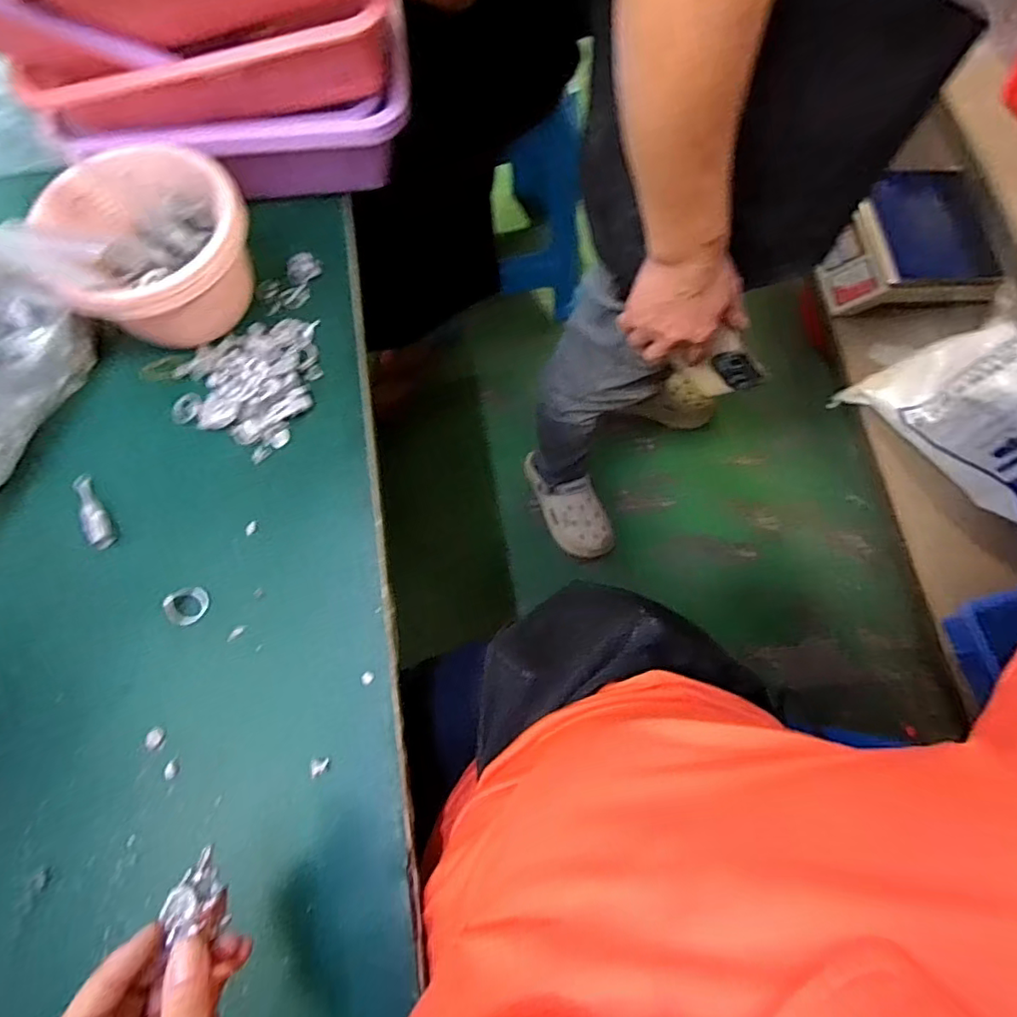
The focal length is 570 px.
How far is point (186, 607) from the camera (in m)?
0.404
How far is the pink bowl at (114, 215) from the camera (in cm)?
44.8
